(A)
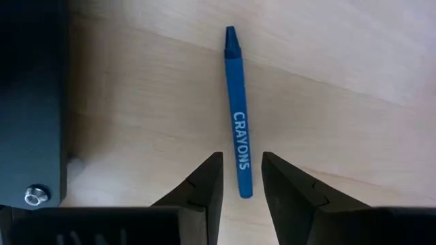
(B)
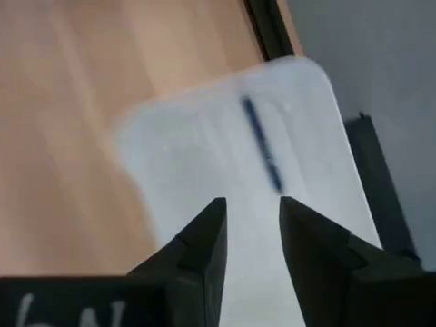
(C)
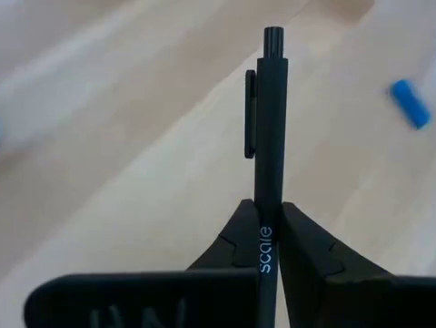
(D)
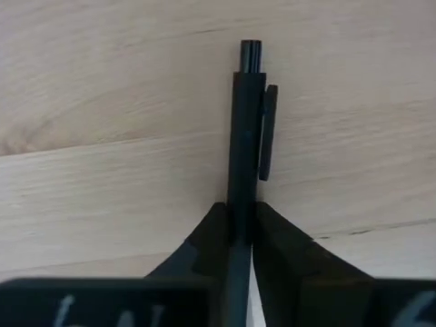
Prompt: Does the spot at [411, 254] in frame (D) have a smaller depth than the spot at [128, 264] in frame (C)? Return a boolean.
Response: True

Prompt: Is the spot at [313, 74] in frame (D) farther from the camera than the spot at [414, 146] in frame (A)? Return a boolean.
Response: False

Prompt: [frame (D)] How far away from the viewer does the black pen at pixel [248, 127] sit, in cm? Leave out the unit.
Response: 9.1

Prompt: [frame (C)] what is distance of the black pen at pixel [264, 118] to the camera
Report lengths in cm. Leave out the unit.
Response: 9.6

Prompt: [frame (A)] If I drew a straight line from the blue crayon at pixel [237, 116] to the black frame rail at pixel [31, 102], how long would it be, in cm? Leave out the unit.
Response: 8.3

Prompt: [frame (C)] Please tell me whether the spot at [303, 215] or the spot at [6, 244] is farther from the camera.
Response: spot at [6, 244]

